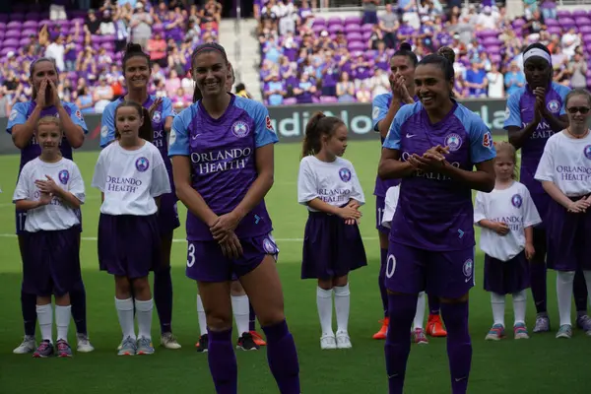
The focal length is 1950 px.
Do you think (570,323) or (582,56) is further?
(582,56)

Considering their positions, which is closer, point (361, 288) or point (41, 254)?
point (41, 254)

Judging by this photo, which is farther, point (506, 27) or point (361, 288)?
point (506, 27)

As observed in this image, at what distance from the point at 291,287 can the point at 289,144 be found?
24171 mm

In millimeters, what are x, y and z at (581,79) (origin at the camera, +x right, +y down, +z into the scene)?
(7421, -3053, 50600)

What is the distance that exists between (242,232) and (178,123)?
720 mm

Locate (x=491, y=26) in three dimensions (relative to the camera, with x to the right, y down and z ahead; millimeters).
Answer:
(5576, -4874, 55641)

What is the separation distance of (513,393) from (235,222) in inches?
96.4

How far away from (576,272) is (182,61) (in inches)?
1441

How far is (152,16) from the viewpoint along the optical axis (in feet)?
181

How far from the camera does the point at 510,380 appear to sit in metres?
12.4

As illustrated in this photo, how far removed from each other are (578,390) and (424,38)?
138ft

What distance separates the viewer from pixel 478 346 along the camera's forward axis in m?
14.2

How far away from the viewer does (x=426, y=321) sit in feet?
52.4

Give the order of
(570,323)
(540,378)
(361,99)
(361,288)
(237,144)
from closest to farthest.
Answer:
(237,144) → (540,378) → (570,323) → (361,288) → (361,99)

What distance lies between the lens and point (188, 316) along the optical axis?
16.9 m

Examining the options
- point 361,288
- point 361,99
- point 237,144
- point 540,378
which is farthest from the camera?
point 361,99

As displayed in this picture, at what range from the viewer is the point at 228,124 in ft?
34.9

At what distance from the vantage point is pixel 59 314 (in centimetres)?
1429

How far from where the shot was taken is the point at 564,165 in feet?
47.4

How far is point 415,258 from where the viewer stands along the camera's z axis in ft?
35.6

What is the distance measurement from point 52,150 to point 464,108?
433cm

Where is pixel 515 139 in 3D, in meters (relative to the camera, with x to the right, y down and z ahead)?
(1.70, -0.44, 15.04)
